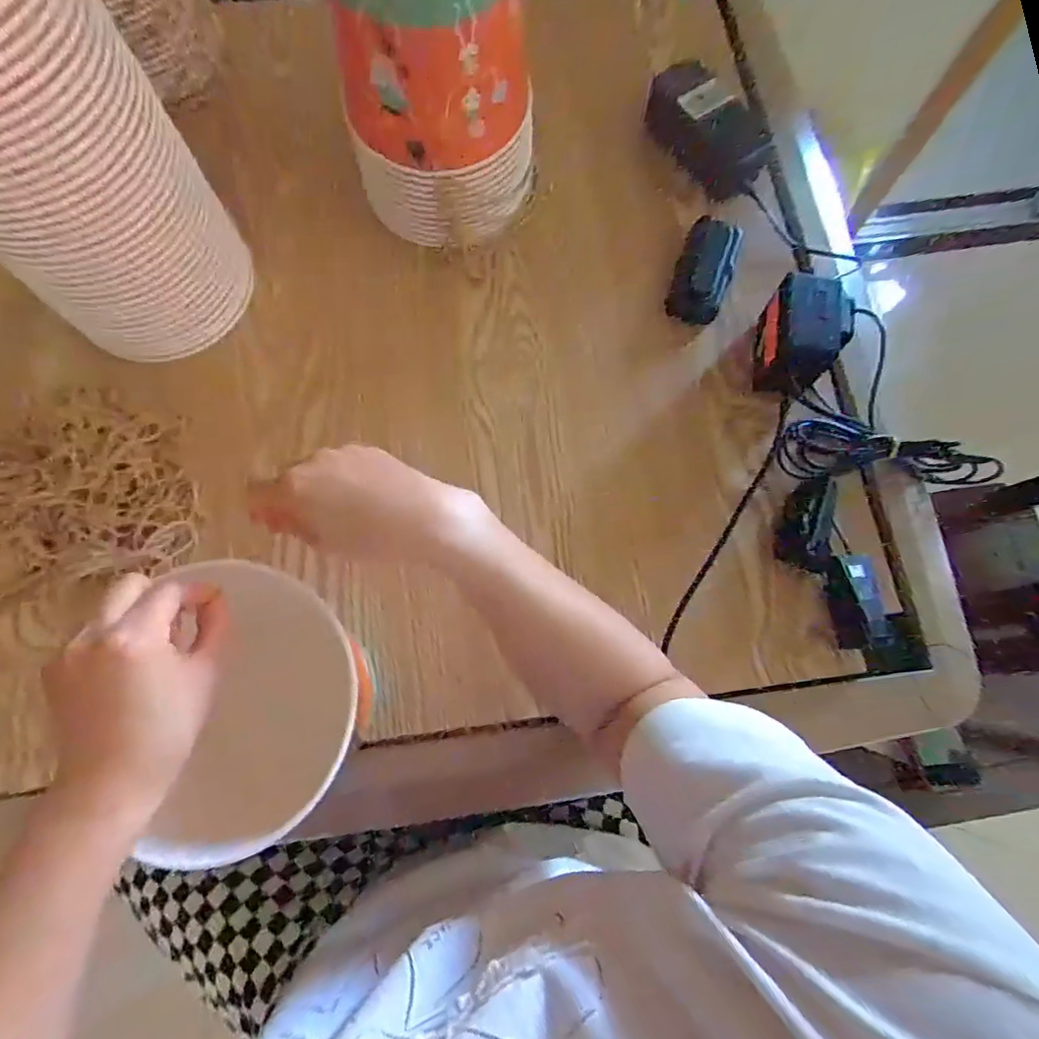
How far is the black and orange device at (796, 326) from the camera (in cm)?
50.5
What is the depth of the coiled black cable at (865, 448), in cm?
49.7
